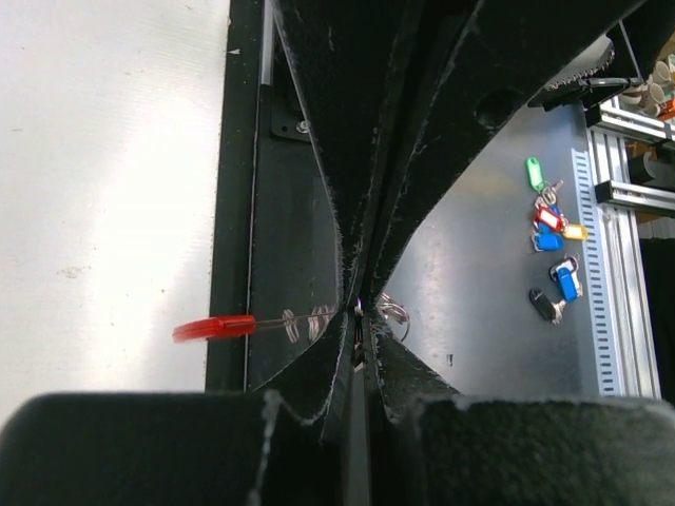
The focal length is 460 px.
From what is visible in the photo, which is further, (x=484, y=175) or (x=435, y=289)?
(x=484, y=175)

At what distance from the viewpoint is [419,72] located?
0.251ft

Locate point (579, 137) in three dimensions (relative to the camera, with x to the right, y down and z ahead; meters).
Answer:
(0.374, -0.178, 0.681)

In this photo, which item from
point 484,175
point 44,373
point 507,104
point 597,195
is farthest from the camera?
point 597,195

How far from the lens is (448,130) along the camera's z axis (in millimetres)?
84

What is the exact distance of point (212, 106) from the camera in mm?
478

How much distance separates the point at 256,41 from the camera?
0.52 m

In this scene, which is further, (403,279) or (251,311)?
(403,279)

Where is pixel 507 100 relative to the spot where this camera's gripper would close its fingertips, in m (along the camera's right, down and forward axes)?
(0.021, -0.047, -0.070)

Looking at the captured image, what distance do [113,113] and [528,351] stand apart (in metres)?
0.53

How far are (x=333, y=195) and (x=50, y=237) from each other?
382 mm

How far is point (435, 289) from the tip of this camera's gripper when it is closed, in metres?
0.39

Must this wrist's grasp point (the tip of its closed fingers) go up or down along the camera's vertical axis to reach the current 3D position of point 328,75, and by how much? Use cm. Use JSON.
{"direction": "up", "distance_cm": 4.9}

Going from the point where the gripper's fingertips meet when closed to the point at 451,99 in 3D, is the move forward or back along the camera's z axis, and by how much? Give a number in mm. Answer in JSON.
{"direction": "back", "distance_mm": 71}

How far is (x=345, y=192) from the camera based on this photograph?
3.92 inches

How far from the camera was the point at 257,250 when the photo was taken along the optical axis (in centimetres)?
46.1

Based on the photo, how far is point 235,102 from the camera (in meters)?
0.49

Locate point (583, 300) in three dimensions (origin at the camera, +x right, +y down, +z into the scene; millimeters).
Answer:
(340, 66, 607)

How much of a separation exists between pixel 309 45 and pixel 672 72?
9.520 feet

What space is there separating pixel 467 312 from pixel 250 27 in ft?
1.34

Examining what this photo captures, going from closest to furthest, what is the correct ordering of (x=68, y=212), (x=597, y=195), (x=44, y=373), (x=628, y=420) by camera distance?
(x=628, y=420), (x=44, y=373), (x=68, y=212), (x=597, y=195)

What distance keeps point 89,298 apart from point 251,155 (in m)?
0.20

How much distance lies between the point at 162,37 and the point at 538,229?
0.50 metres

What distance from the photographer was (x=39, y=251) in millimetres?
393

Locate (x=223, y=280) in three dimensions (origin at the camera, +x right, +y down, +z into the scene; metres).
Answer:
(-0.107, 0.027, 0.442)

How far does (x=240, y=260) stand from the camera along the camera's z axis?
0.45m
